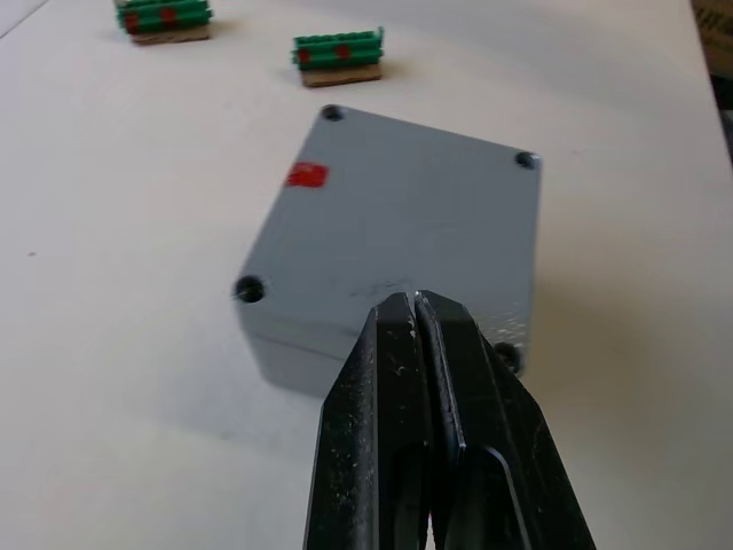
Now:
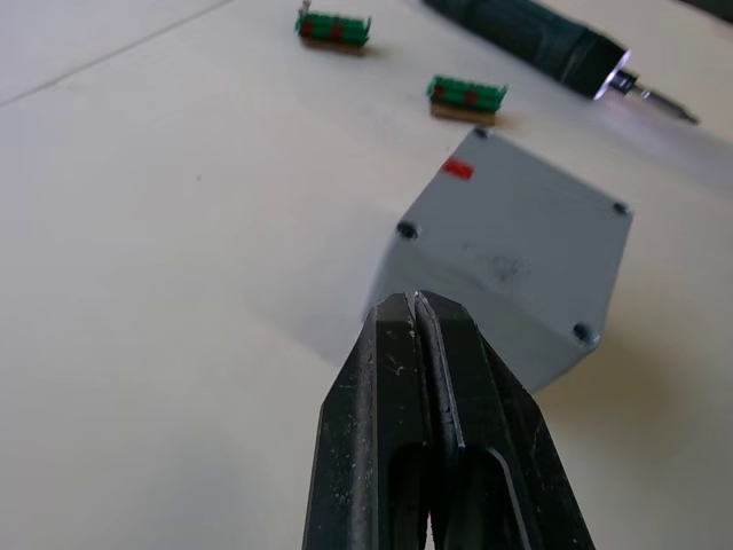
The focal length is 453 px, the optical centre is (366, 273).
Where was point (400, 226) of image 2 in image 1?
[241, 285]
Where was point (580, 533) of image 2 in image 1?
on the gripper
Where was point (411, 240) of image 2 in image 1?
[257, 303]
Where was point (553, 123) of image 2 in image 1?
[451, 54]
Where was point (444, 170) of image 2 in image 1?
[290, 183]
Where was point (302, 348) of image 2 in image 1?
[191, 441]
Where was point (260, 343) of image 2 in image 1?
[137, 451]
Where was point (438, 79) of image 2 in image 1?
[299, 42]
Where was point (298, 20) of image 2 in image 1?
[119, 14]
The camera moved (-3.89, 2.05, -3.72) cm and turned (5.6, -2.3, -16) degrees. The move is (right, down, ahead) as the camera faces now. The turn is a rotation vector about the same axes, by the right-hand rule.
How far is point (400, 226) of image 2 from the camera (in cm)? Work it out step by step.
In image 1: (241, 285)
Lens distortion: small
With the camera's turn undone = (241, 285) rotated by (-5.6, 2.3, 16) degrees = (255, 296)
Disparity in x = 255 - 400 = -145 px
Pixels from centre = 255 - 366 = -111 px
Depth = (focal length * move right - pixels from centre * move ahead) / disparity = (453 * (-3.89) - (-111) * (-3.72)) / (-145) = (-1762.17 - 412.92) / (-145) = -2175.09 / (-145) = 15.0 cm
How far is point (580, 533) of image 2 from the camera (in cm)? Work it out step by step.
In image 1: it moves with the camera, so can't triangulate
Depth by eye ~ 5.4 cm
